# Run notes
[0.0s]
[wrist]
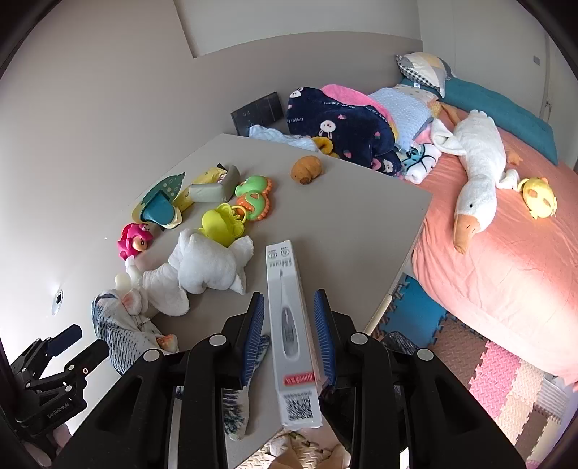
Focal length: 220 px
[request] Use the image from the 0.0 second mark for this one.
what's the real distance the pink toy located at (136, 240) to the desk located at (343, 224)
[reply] around 29.2 cm
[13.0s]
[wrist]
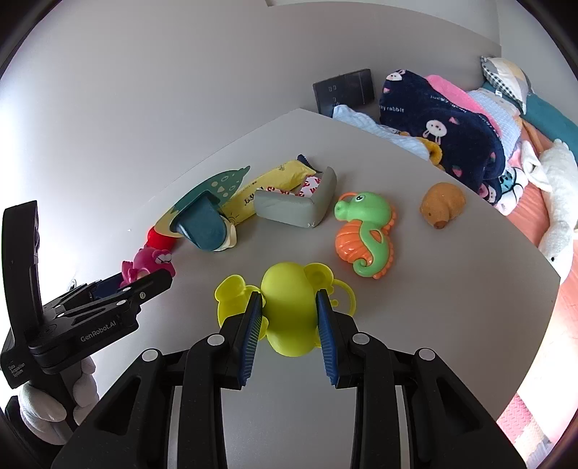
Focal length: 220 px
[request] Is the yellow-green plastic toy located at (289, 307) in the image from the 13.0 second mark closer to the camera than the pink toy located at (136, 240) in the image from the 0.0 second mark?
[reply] yes
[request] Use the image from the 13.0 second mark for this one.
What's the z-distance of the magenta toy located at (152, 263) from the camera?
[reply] around 16.7 cm
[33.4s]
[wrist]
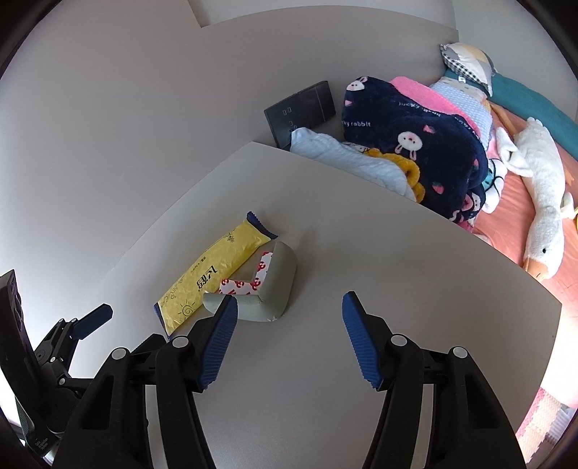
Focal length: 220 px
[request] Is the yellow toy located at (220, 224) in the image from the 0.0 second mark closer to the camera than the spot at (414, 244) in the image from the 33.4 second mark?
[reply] no
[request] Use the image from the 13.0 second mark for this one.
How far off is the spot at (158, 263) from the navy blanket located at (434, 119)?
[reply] around 48.1 cm
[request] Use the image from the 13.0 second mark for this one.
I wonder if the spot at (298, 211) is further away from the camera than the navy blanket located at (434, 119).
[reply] no
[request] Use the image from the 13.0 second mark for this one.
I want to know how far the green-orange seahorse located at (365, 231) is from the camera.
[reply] around 16.1 cm
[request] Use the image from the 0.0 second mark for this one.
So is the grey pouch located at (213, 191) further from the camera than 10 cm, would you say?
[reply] yes
